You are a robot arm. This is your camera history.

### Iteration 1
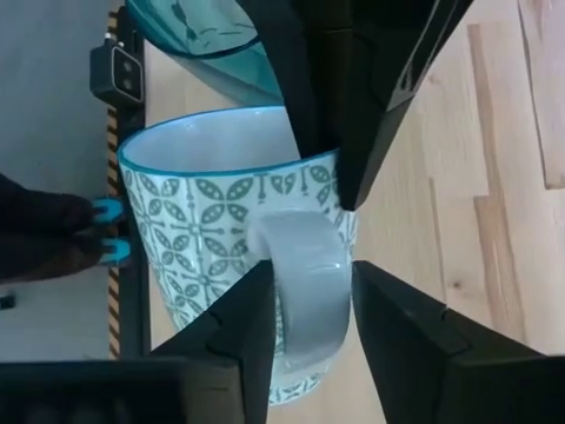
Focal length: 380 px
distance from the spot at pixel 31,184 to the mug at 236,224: 60 inches
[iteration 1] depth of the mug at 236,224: 5 inches
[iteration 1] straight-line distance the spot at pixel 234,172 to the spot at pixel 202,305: 2 inches

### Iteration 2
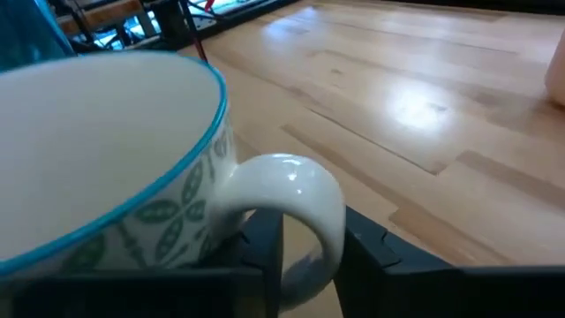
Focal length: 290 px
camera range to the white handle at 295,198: 3 inches
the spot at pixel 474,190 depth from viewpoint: 8 inches
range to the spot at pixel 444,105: 11 inches
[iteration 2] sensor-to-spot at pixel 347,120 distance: 12 inches
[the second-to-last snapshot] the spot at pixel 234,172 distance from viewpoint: 4 inches

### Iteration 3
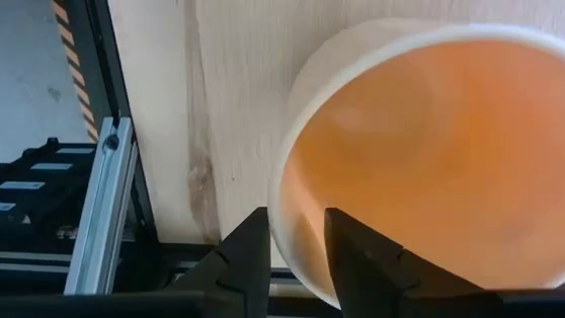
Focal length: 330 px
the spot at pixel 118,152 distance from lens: 9 inches
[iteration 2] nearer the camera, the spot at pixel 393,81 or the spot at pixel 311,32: the spot at pixel 393,81
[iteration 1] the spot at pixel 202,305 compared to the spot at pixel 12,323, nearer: the spot at pixel 202,305
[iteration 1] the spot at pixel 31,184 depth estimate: 54 inches
